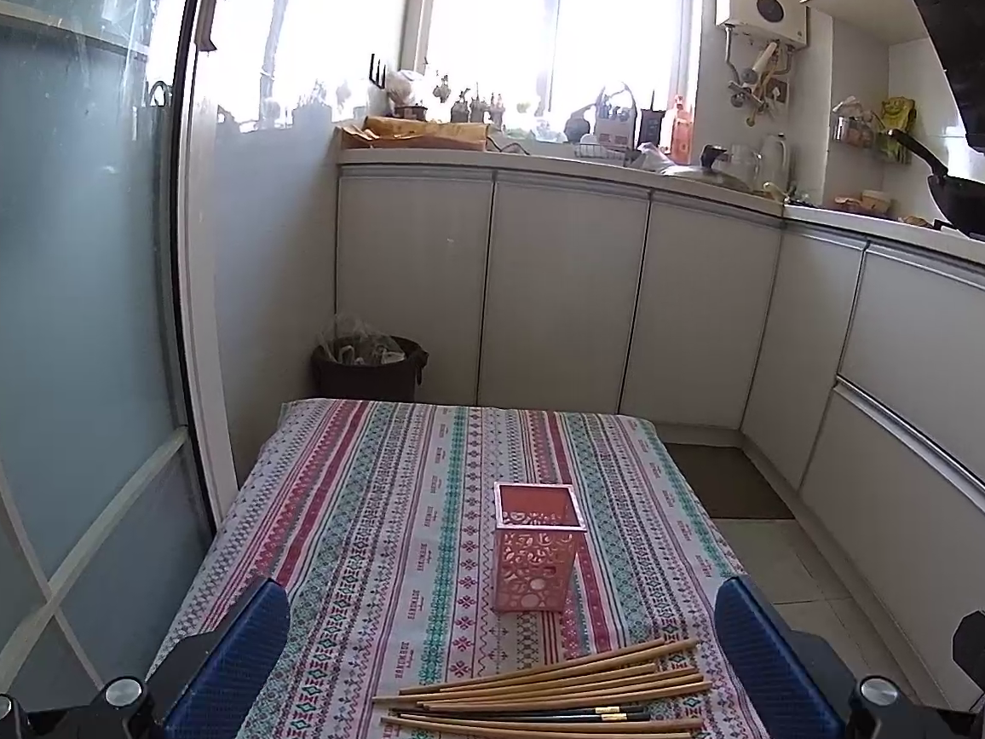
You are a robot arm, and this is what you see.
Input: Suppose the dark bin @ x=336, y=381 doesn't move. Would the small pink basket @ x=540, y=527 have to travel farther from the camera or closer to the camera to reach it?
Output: Farther
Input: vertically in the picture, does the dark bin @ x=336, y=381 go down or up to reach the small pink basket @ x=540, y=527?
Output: Down
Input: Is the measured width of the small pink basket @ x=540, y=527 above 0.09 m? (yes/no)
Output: No
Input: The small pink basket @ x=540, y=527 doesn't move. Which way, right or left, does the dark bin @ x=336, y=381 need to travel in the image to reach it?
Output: Right
